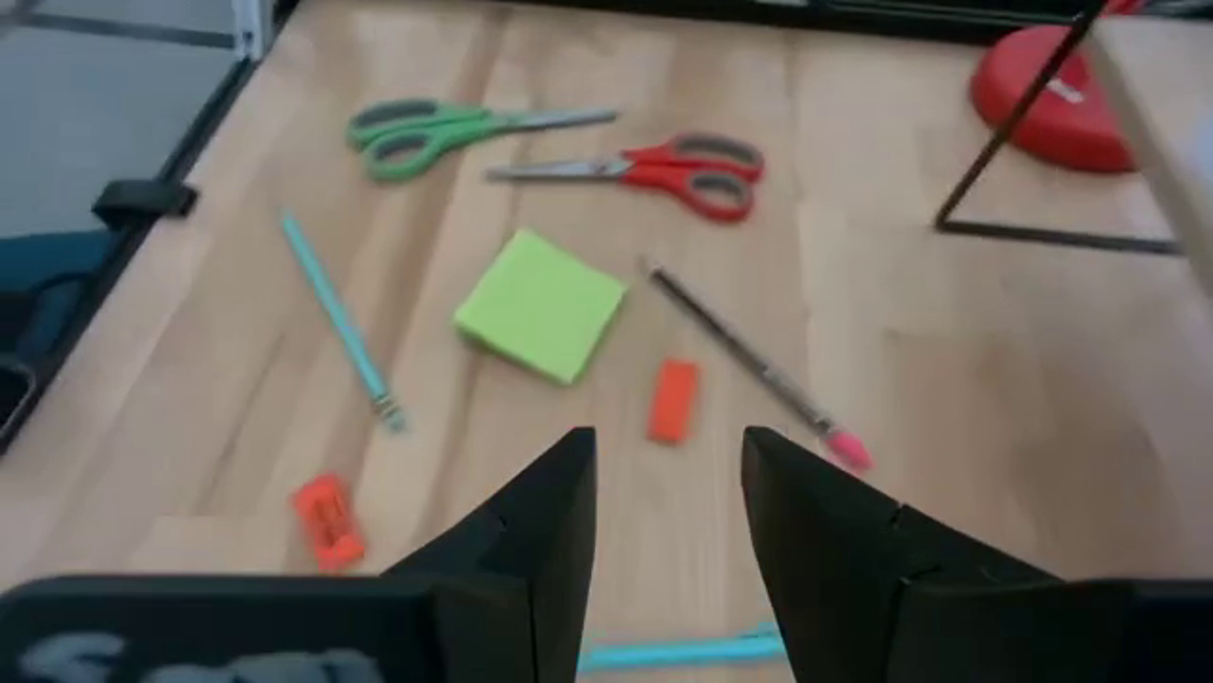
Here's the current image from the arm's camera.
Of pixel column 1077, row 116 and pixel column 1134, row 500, pixel column 1077, row 116 is higher.
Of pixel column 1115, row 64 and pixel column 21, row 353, pixel column 1115, row 64 is higher.
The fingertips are 20.3 cm off the table.
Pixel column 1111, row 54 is 14.5 cm above the table.
